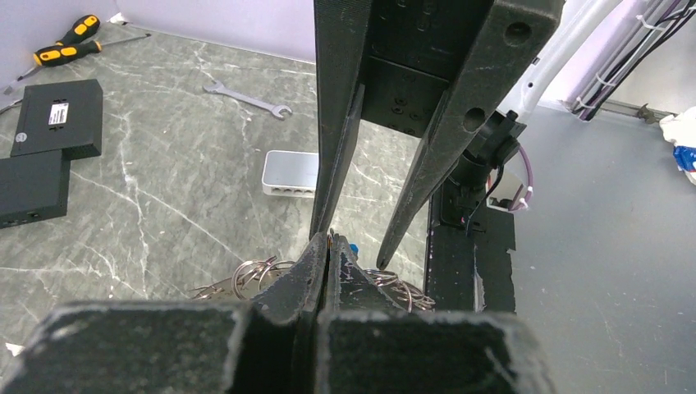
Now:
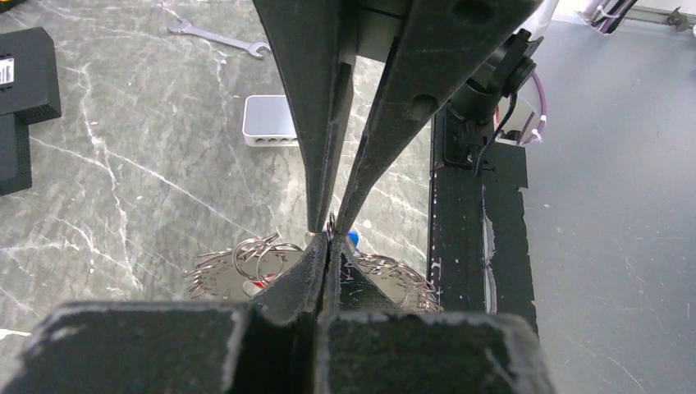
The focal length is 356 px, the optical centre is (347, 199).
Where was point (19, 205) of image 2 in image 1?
[52, 231]
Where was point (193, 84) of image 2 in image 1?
[220, 136]
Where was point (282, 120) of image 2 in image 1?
[298, 173]
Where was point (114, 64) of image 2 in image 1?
[152, 114]
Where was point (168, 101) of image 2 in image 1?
[197, 149]
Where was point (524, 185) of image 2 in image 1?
[512, 247]
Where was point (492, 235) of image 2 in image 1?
[482, 291]
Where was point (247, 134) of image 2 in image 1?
[265, 183]
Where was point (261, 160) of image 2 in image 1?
[275, 207]
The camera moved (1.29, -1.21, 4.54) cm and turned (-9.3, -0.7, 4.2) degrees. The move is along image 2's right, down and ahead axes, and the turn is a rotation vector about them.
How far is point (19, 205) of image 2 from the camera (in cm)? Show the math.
Match in image 1: (52, 231)
Lens distortion: small
With the camera's turn undone = (52, 231) rotated by (9.3, 0.7, -4.2) degrees = (62, 194)
Disparity in x = 62 - 19 = 43 px
Pixels from centre = 62 - 347 = -285 px
Depth = (focal length × move right - pixels from centre × move ahead) / disparity = (356 × 1.29 - (-285) × 4.54) / 43 = (459.24 - (-1293.9)) / 43 = 1753.14 / 43 = 40.8 cm
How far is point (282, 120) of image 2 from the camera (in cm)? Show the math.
Match in image 1: (298, 173)
Lens distortion: small
With the camera's turn undone = (298, 173) rotated by (9.3, 0.7, -4.2) degrees = (297, 117)
Disparity in x = 297 - 282 = 15 px
Pixels from centre = 297 - 347 = -50 px
Depth = (focal length × move right - pixels from centre × move ahead) / disparity = (356 × 1.29 - (-50) × 4.54) / 15 = (459.24 - (-227)) / 15 = 686.24 / 15 = 45.7 cm
